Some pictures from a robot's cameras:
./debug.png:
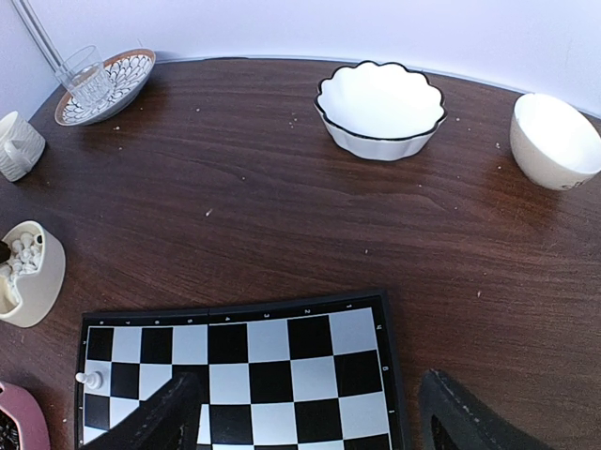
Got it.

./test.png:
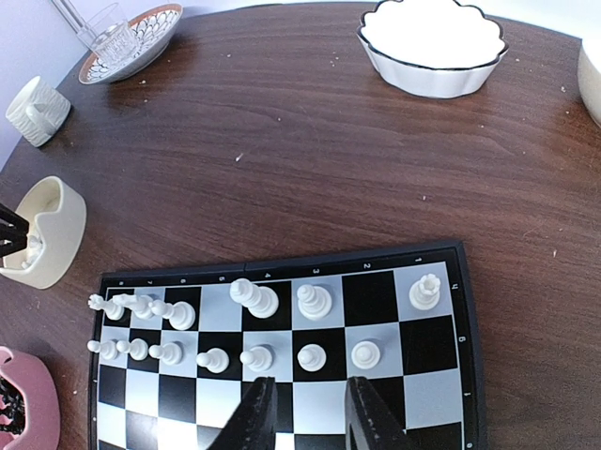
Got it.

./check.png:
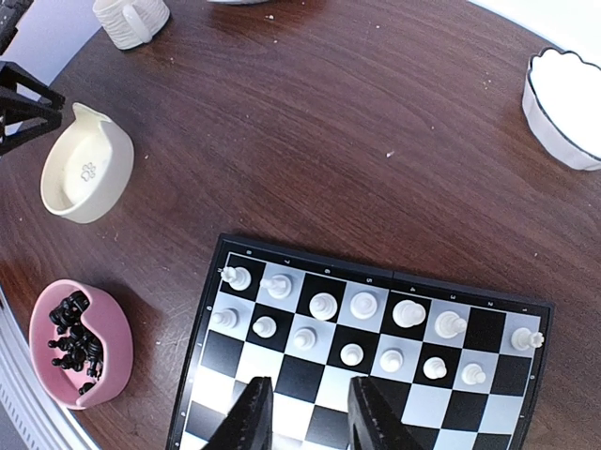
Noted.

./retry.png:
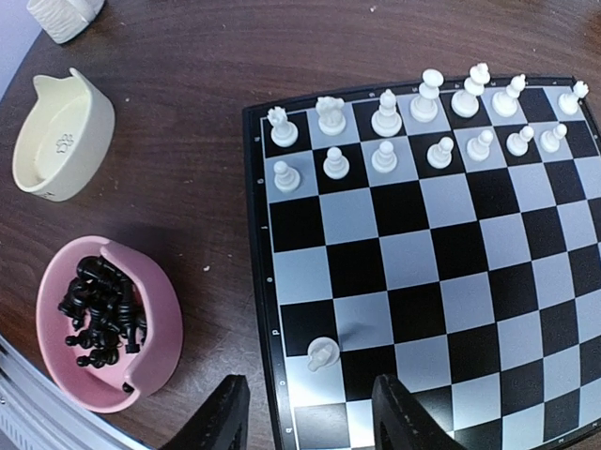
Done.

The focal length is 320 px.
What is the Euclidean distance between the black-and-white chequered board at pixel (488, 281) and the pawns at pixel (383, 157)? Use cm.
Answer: 10
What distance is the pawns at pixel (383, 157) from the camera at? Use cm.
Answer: 18
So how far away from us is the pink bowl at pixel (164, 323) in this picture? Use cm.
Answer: 18
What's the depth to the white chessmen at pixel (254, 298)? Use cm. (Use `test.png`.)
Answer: 16
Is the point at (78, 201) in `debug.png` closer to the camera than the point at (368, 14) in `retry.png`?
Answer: no
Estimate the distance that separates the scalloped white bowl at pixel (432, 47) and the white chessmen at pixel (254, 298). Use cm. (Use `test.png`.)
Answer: 29
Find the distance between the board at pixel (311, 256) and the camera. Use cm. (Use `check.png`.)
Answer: 24
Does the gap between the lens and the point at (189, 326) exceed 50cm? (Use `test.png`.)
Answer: no
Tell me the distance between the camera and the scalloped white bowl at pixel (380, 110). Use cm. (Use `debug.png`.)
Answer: 35
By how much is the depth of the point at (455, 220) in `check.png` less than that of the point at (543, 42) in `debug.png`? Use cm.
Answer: 7
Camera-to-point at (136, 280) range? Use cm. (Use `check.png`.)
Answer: 27
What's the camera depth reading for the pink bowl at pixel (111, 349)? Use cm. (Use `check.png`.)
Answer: 22
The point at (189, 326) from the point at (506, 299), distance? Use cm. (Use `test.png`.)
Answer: 21
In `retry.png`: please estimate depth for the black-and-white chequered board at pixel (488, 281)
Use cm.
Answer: 17
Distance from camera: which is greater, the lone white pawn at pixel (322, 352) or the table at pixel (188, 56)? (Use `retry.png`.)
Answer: table
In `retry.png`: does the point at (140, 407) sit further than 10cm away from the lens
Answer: yes
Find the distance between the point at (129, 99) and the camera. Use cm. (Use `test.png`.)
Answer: 38
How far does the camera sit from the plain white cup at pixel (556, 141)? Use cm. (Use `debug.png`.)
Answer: 28
